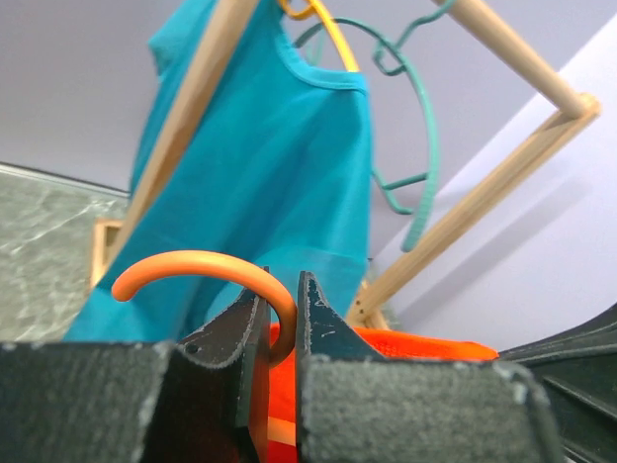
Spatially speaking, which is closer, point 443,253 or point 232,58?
point 232,58

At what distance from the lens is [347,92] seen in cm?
28.7

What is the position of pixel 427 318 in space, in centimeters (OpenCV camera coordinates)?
(28.4, 20.6, 92.1)

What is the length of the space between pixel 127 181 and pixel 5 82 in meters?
0.240

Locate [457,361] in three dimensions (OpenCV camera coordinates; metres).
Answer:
(0.013, 0.011, 0.033)

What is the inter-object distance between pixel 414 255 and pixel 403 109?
0.949 ft

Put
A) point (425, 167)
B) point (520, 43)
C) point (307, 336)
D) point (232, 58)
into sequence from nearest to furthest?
point (307, 336)
point (232, 58)
point (520, 43)
point (425, 167)

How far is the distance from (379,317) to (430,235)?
0.706 ft

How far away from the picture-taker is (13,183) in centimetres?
61.8

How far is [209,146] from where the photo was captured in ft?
1.251

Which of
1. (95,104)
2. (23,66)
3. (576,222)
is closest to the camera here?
(23,66)

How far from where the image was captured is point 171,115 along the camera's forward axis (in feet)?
1.277

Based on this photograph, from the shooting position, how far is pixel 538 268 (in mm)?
742

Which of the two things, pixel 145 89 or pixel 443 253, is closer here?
pixel 145 89

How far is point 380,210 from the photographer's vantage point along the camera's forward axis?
3.183 feet

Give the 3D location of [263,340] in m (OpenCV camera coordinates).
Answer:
(-0.009, 0.023, 0.081)

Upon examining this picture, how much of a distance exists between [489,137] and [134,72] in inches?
29.24

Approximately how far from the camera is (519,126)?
32.91 inches

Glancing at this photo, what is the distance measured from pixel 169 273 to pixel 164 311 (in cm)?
39.2

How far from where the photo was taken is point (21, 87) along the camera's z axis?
56.2cm

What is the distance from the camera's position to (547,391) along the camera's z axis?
165 mm

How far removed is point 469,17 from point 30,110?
629 millimetres

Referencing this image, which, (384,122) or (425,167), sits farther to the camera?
(425,167)
